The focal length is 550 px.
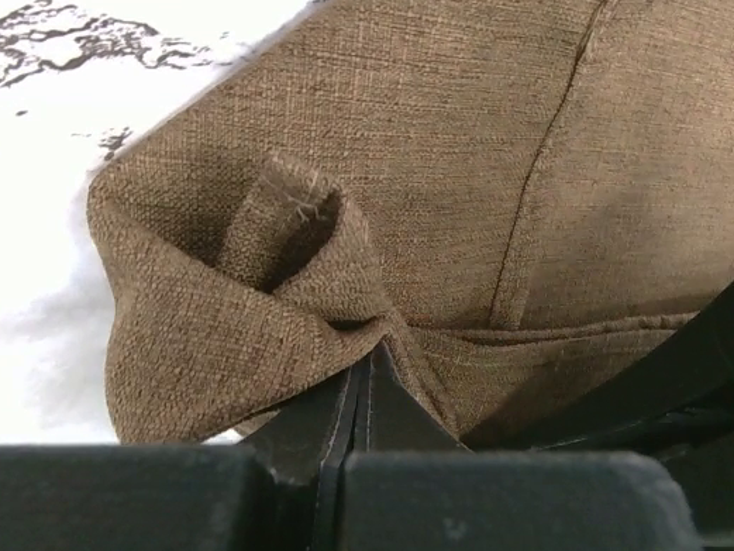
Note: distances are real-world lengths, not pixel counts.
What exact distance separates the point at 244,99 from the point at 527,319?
0.11 metres

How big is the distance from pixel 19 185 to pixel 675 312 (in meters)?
0.22

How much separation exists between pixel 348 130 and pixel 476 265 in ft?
0.19

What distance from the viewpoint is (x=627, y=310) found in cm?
20.1

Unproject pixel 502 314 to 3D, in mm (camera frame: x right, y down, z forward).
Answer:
(43, 12, 173)

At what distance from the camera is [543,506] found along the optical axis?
0.03m

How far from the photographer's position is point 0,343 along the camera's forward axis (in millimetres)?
118

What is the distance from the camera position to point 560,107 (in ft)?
0.52

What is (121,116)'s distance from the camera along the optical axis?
11.2 cm

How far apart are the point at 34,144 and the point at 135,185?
0.063ft

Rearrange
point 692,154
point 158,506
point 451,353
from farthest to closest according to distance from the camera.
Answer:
point 692,154 → point 451,353 → point 158,506

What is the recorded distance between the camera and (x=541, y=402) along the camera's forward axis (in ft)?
0.61

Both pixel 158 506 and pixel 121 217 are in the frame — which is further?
pixel 121 217

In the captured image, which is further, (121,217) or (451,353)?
(451,353)

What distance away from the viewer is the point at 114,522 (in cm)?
3.1

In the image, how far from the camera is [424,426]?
0.09m

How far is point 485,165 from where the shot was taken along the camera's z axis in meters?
0.15

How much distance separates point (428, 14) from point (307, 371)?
0.285 ft

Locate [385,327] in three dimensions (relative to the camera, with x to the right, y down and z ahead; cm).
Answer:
(0.5, 1.3, 14.0)

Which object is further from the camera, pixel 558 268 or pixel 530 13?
pixel 558 268

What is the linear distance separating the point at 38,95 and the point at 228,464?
98 millimetres

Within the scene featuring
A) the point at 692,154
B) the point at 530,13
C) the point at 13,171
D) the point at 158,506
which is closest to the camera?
the point at 158,506

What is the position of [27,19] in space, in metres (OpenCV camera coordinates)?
(-0.060, -0.046, 0.100)
